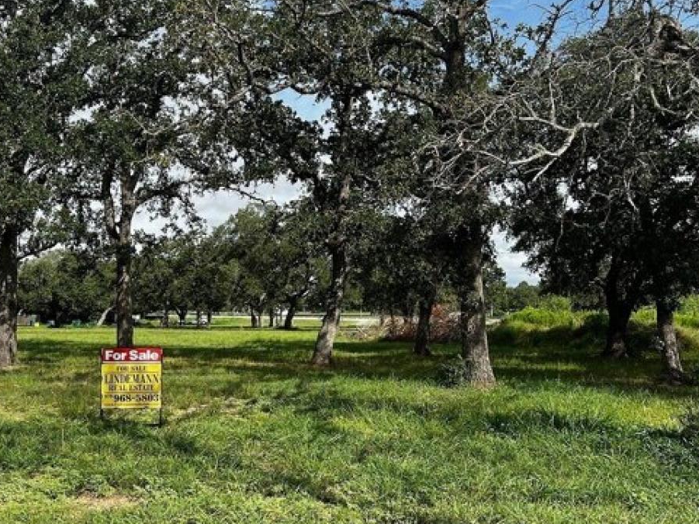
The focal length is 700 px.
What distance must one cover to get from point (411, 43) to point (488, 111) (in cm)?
647

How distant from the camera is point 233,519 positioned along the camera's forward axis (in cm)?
500

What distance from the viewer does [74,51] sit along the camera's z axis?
17211mm

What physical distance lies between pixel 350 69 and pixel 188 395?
7643mm

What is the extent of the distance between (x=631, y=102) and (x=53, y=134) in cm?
1422

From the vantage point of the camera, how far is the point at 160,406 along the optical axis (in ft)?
30.7

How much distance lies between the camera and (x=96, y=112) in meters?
17.9

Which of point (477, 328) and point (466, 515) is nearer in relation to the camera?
point (466, 515)

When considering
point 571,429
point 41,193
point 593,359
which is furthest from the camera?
point 593,359

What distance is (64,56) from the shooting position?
57.3 ft

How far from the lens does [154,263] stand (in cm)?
2295

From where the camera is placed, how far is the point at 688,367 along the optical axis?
20556 mm

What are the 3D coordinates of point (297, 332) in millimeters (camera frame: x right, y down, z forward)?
(-3836, 5211, 51515)

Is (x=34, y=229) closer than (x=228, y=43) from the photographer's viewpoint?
No

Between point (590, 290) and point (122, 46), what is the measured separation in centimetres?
1811

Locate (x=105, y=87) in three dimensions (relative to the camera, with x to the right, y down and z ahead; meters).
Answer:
(-6.54, -4.70, 18.53)

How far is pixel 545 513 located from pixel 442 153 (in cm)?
594

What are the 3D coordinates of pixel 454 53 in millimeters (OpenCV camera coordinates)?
(2046, -4092, 13658)

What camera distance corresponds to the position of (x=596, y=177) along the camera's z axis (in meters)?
12.1

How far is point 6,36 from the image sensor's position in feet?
55.7

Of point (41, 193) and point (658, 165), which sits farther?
point (41, 193)

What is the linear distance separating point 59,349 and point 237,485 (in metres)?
22.7

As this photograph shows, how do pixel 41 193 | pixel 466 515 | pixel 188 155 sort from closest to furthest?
1. pixel 466 515
2. pixel 41 193
3. pixel 188 155
